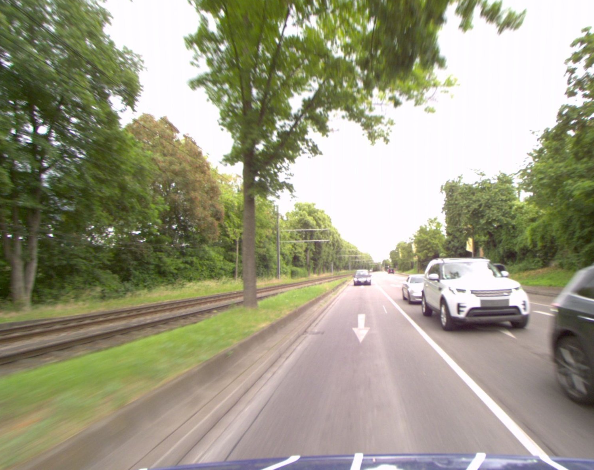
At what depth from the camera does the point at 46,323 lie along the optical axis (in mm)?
14143

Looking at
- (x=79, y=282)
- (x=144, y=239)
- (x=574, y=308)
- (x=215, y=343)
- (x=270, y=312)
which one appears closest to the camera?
(x=574, y=308)

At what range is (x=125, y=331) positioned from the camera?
1221 centimetres

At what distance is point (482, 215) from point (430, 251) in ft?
125

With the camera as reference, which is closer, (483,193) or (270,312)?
(270,312)

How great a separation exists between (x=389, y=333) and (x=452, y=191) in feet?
115

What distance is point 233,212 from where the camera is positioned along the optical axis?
39.1 m

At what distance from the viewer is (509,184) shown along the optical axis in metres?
37.0

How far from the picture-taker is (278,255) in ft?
193

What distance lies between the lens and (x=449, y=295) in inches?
314

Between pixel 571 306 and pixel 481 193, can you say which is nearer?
pixel 571 306

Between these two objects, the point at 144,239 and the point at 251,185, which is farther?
the point at 144,239

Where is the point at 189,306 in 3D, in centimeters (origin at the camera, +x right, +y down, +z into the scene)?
(-512, 361, 1887)

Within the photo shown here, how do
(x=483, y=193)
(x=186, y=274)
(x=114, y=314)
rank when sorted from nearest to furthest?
(x=114, y=314) → (x=186, y=274) → (x=483, y=193)

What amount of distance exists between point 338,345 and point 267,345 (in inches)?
61.2

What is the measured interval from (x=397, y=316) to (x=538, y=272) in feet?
78.5

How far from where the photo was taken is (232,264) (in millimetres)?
38754

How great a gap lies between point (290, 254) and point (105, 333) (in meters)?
49.4

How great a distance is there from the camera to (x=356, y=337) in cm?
870

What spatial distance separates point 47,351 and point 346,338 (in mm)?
7062

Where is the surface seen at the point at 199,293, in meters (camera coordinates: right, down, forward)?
(-6.69, 4.31, 27.29)

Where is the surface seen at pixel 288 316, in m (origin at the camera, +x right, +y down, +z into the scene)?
(-0.18, 2.37, 10.51)

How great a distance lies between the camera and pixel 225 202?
38379 mm
